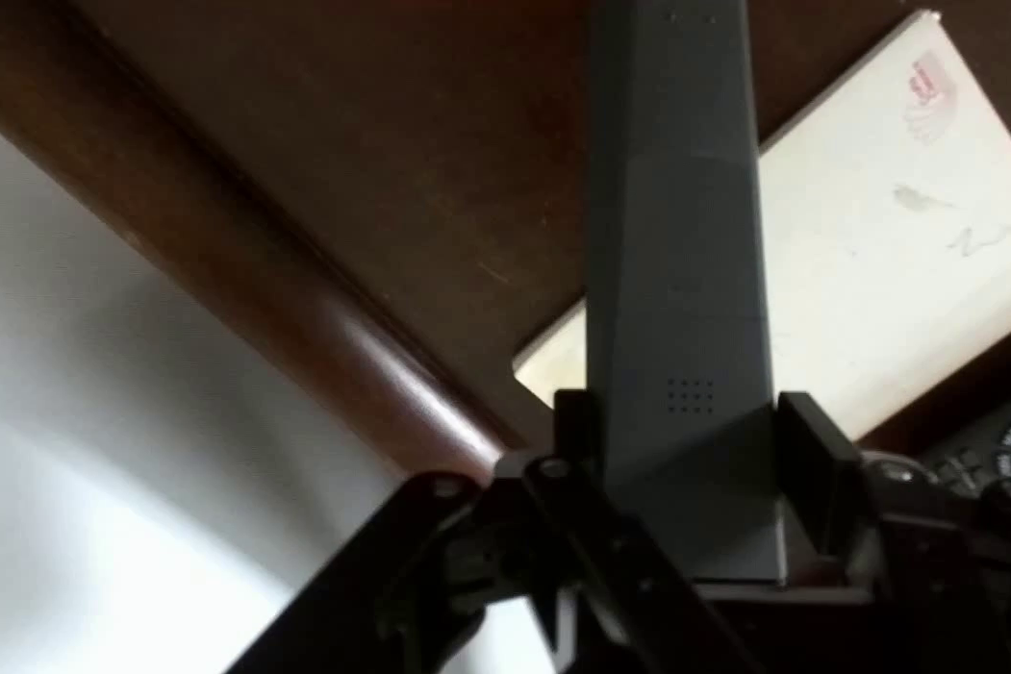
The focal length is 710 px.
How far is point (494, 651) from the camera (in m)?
0.419
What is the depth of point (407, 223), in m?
0.268
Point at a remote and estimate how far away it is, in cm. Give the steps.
Pixel: (689, 240)
Edge pixels: (587, 298), (765, 286)
Span in pixels = sqrt((765 - 587)^2 + (298 - 286)^2) = 178 px
True span: about 4.2 cm
Distance from the camera = focal length * true span / span in pixels = 710 * 4.2 / 178 = 16.8 cm
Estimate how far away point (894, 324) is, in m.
0.278
